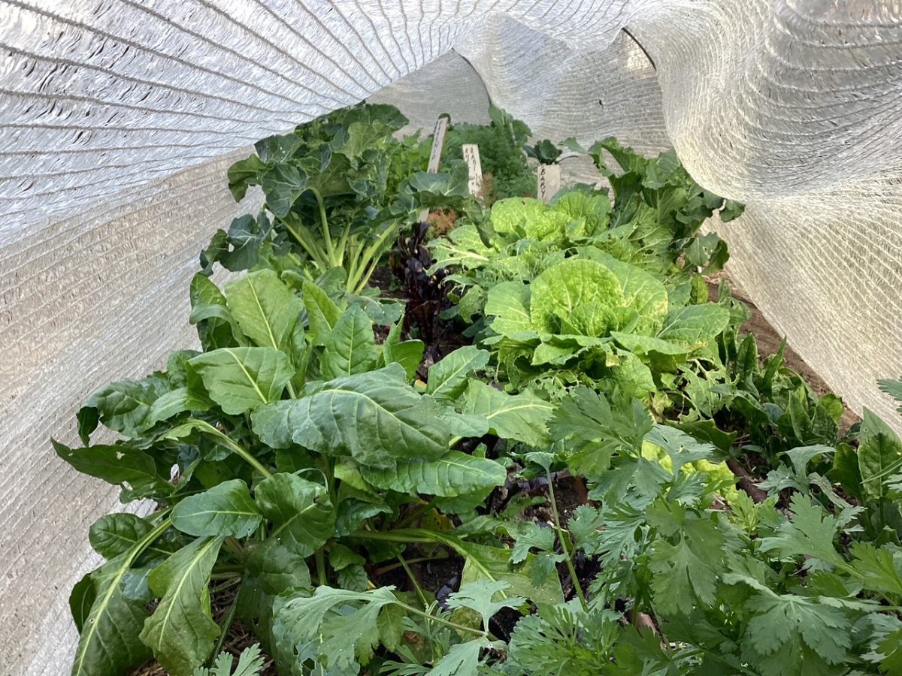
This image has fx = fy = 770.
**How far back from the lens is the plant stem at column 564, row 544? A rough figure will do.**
around 75 cm

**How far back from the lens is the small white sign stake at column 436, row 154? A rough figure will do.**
around 199 cm

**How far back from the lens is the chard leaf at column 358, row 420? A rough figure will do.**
around 81 cm

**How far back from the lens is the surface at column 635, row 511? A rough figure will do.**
around 65 cm

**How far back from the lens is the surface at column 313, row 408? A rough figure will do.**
around 82 cm

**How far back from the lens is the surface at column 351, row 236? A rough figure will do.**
around 149 cm

